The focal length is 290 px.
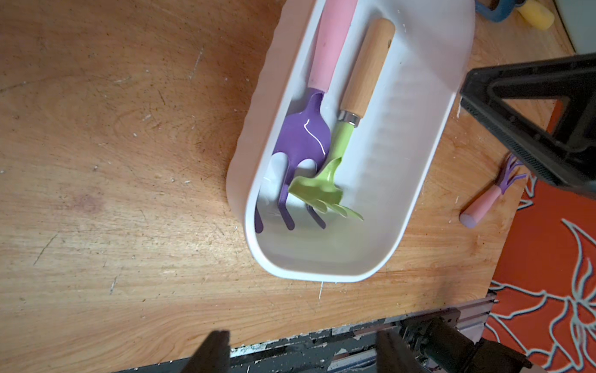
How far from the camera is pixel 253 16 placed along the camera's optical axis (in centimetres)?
19.9

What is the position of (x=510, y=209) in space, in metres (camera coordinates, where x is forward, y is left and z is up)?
(0.604, -0.443, -0.044)

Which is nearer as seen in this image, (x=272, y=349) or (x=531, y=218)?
(x=272, y=349)

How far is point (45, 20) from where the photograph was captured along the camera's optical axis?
0.142 metres

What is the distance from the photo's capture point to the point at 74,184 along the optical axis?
0.167 metres

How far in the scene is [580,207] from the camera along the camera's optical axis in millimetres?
610

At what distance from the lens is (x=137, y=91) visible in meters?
0.172

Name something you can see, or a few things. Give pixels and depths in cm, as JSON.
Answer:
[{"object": "rake", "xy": [365, 69], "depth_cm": 24.6}, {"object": "white storage box", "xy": [431, 109], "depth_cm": 25.9}]

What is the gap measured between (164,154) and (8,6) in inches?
3.74

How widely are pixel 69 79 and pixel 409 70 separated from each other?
0.880 ft

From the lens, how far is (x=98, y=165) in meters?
0.171

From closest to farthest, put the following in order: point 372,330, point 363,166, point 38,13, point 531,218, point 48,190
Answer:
1. point 38,13
2. point 48,190
3. point 363,166
4. point 372,330
5. point 531,218

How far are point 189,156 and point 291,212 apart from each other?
0.098 metres

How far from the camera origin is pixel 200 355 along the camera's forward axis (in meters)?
0.082

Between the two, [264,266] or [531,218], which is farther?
[531,218]

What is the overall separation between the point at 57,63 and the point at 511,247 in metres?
0.868

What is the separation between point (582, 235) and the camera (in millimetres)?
603

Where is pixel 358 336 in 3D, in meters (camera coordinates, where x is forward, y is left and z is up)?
(0.396, -0.082, -0.189)
